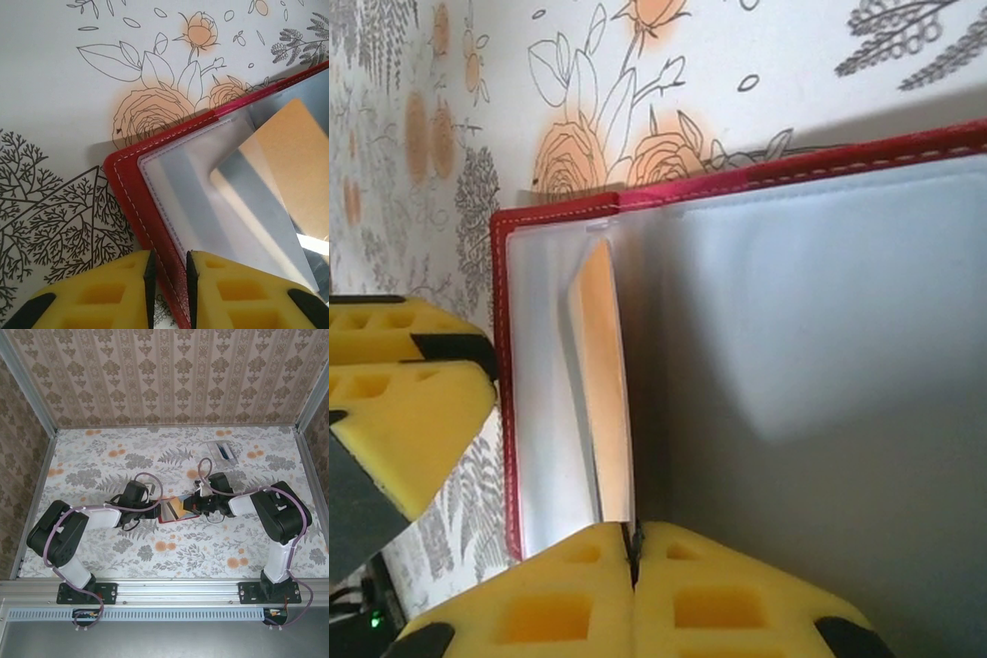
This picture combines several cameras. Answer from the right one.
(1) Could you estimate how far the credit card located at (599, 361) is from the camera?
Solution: It's about 4.5in away.
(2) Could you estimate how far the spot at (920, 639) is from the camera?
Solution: It's about 2.9in away.
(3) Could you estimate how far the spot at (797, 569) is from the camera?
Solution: It's about 3.5in away.
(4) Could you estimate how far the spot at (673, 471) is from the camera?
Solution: It's about 4.4in away.
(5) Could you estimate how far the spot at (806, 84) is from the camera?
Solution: It's about 3.3in away.
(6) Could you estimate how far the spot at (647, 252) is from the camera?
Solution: It's about 4.4in away.
